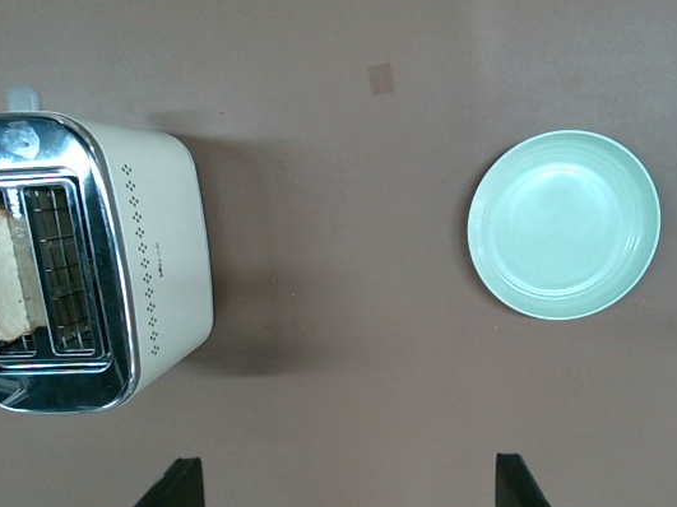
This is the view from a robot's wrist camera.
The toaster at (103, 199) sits 326 mm from the gripper's fingertips.
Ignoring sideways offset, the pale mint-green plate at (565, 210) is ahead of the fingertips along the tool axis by 375 mm.
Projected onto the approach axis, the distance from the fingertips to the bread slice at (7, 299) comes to 222 mm.
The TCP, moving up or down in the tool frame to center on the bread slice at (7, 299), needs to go 28 mm up.
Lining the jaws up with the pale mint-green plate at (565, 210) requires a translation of 204 mm right and 105 mm up.
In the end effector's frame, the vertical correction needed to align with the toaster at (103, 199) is 106 mm up.
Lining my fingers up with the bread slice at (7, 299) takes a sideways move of 286 mm left.
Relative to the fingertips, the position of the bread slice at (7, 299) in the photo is higher.
